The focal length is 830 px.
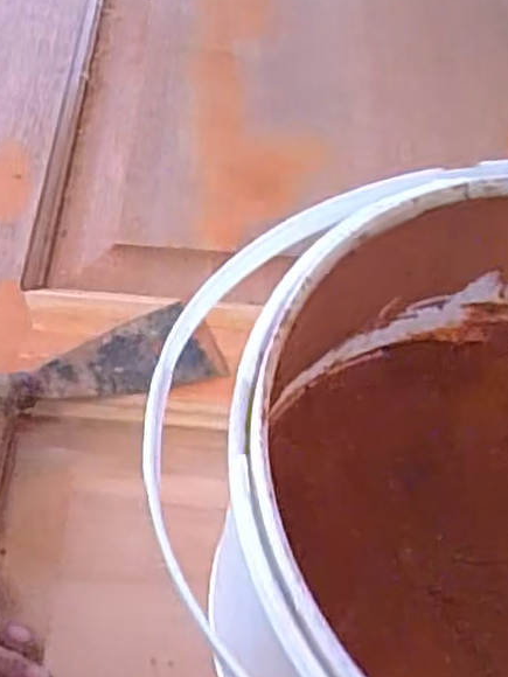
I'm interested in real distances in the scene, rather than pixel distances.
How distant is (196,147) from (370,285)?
0.24 meters

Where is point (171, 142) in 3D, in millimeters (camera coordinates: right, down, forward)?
(-53, -125, 518)

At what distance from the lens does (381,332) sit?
1.073 ft

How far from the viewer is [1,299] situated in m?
0.43

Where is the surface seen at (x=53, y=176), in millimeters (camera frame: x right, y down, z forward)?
(-122, -98, 488)

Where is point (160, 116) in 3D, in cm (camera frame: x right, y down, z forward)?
(-6.1, -14.6, 53.3)

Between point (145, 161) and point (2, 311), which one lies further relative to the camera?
point (145, 161)

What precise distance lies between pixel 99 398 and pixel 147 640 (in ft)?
0.38

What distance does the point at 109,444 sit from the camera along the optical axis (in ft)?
1.33

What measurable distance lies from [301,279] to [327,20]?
0.41 metres

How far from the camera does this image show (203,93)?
542 mm

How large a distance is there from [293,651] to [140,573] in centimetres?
19.7

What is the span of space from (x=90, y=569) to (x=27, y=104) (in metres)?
0.29

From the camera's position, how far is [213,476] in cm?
40.2

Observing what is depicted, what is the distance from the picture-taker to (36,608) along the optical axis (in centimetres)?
36.6

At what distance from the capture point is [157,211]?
490 mm

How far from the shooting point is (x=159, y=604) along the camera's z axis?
37.1 cm

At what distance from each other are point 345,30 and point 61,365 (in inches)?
12.78

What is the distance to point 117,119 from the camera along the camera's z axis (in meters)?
0.53
